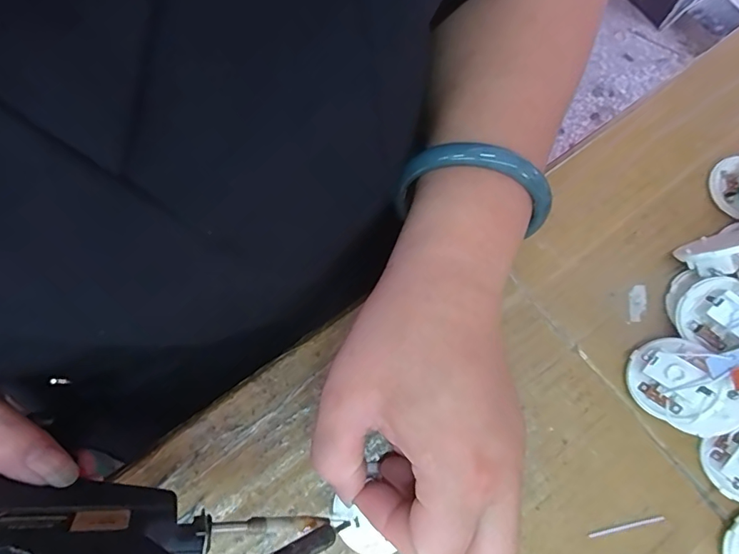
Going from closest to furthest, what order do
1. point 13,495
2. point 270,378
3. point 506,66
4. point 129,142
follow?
point 129,142 → point 13,495 → point 506,66 → point 270,378

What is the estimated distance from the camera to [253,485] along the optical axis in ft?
0.748

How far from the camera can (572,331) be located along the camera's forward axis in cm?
25.1

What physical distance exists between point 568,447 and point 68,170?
0.786ft

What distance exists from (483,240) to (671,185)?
0.513 feet

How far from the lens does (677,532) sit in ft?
0.737

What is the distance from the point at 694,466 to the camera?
0.234m

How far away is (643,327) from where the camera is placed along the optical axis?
253 mm

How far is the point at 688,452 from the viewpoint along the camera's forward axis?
23.5cm

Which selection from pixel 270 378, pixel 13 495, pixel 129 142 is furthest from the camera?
pixel 270 378

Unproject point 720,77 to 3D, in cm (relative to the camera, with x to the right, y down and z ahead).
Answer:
(21.2, -12.1, 29.8)

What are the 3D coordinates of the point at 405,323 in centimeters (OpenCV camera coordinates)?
(1.3, 1.7, 17.6)

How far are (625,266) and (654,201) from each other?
0.045 m

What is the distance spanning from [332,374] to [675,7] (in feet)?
5.014

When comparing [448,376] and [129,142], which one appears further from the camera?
[448,376]

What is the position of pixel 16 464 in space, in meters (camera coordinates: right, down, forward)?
(-0.133, 0.071, 0.174)

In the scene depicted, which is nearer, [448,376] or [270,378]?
[448,376]

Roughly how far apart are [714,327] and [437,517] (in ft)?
0.538

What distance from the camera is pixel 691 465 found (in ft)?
0.767

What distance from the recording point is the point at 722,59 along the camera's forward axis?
30.1 centimetres

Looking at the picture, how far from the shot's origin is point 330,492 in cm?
22.7

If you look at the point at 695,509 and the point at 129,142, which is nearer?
the point at 129,142

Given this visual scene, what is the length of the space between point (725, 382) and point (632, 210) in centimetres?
10.0
